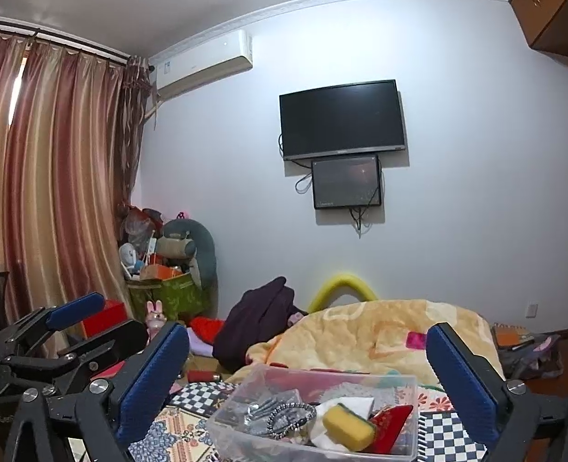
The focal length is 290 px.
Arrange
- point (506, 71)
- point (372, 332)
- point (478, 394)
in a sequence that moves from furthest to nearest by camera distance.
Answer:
point (506, 71) → point (372, 332) → point (478, 394)

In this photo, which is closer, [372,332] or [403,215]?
[372,332]

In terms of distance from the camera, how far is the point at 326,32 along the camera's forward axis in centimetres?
161.0

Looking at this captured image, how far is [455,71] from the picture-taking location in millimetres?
1342

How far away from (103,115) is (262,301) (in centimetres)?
192.0

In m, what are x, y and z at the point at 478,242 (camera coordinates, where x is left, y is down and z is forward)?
(-1.141, 0.051, 1.405)

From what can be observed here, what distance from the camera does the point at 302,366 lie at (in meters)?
0.772

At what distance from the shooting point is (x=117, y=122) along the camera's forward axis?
1938 millimetres

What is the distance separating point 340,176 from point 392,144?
352mm

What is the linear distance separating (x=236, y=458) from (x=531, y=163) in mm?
1968

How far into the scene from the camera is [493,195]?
1.345 metres

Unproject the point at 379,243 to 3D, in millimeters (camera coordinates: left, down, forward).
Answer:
(-565, 74, 1629)

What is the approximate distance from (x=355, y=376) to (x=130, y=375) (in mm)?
385

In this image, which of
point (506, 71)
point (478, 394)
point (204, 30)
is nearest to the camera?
point (478, 394)

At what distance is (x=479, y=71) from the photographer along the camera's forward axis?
1283 millimetres

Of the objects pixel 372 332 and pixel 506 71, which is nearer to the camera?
pixel 372 332

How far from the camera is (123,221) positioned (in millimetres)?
2028

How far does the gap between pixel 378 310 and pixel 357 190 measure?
0.836 meters

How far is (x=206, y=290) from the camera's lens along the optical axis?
1.991 metres

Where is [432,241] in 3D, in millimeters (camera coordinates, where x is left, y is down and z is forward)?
(-862, 51, 1512)

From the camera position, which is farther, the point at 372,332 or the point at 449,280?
the point at 449,280

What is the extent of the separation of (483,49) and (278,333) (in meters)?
2.062

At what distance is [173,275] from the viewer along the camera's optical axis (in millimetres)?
1744
